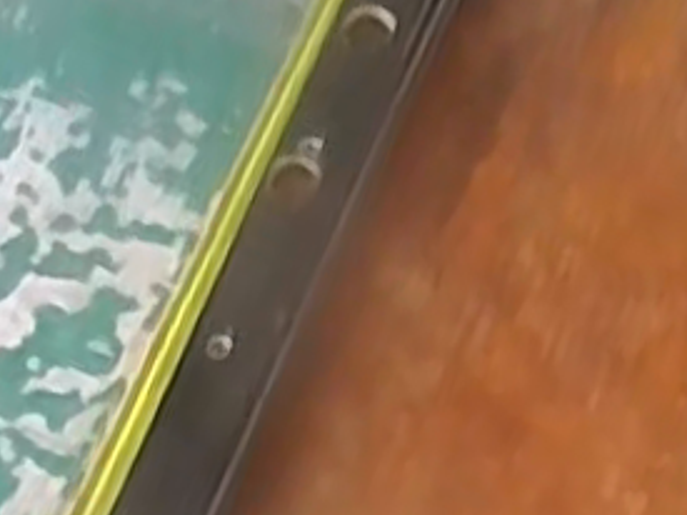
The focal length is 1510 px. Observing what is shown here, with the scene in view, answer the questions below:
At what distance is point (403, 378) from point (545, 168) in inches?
5.50

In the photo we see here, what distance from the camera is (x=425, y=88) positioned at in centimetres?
80.6

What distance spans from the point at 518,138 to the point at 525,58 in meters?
0.049

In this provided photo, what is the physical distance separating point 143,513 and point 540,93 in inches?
11.95

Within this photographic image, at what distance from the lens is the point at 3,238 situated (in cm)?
165.3

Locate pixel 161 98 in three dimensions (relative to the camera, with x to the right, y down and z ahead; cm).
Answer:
(-20.4, -17.8, 172.8)

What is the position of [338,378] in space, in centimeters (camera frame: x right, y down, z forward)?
(-0.2, 6.0, 74.2)

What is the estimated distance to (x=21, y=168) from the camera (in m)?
1.691

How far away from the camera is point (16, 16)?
1.765 m

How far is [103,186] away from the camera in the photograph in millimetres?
1684

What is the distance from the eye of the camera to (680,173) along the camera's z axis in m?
0.783

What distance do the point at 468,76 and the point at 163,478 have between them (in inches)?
10.56

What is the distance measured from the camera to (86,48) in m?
1.746

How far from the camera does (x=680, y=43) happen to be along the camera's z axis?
81.8 centimetres

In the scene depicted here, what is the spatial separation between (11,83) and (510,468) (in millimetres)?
1147

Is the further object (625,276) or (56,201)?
(56,201)

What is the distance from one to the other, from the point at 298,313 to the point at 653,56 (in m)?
0.242

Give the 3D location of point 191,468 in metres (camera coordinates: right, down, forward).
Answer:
(-0.072, 0.101, 0.723)

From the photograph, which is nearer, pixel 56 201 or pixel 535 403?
pixel 535 403

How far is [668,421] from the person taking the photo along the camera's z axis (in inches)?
28.42
